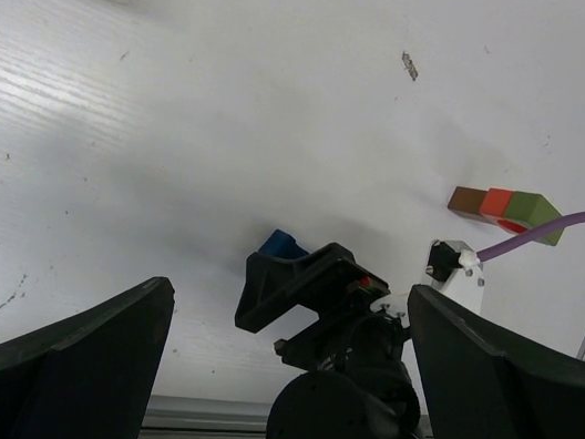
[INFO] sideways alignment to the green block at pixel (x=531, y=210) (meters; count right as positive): +0.220
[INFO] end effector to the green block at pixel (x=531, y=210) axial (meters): 0.205
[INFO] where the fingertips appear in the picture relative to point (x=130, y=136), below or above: below
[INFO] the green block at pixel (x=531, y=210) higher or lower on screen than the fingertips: higher
